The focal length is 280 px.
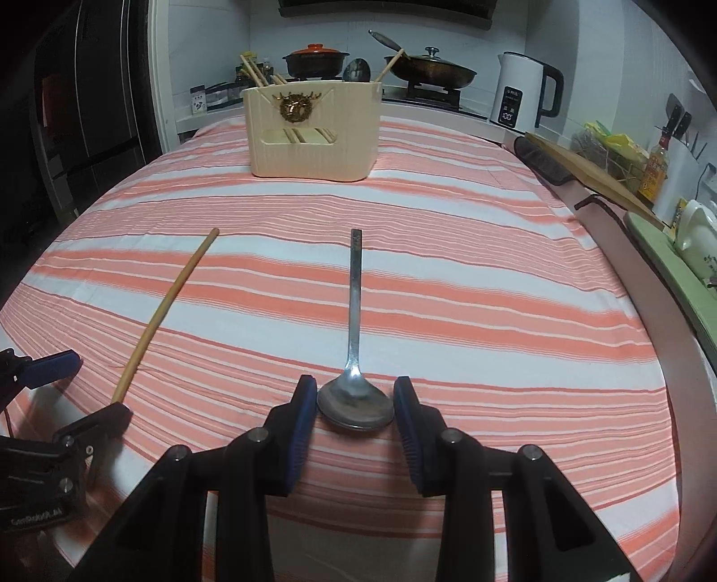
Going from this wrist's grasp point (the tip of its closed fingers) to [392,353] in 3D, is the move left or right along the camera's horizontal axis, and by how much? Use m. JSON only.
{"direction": "right", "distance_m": 0.021}

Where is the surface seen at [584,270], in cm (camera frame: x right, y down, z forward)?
(24.2, -4.1, 21.2)

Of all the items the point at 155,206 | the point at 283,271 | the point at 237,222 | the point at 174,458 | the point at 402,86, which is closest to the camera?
the point at 174,458

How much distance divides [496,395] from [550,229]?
0.245m

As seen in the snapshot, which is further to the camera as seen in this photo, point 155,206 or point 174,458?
point 155,206

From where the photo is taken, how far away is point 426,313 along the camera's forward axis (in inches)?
6.85

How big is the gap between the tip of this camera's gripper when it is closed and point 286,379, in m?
0.038

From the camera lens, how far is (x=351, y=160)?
29.0 cm

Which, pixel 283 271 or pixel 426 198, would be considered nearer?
pixel 283 271

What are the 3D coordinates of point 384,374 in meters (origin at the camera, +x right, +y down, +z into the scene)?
(0.016, 0.034, 0.144)

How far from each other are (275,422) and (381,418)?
5.2cm

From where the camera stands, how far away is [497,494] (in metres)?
0.097

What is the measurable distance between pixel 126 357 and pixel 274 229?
163mm

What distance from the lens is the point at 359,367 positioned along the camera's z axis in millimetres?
147

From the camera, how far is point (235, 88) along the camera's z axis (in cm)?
74.5

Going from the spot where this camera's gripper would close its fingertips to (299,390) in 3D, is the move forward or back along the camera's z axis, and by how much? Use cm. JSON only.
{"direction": "back", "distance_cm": 2.1}

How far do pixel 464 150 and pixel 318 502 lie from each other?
59.7 centimetres

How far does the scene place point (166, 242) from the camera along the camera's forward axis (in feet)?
0.736

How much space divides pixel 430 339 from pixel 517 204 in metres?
0.262

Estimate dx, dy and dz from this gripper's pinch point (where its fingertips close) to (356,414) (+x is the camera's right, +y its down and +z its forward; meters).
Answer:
(0.000, 0.011, -0.010)

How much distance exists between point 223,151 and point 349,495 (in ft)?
1.850

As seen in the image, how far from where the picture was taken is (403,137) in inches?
18.81

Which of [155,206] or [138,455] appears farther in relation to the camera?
[155,206]

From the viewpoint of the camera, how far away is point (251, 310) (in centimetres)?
17.0

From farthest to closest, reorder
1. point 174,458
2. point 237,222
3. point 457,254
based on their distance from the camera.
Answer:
1. point 237,222
2. point 457,254
3. point 174,458

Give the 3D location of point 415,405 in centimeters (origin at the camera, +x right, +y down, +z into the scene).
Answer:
(2.4, 3.7, 10.0)

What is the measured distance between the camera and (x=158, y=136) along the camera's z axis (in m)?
0.617
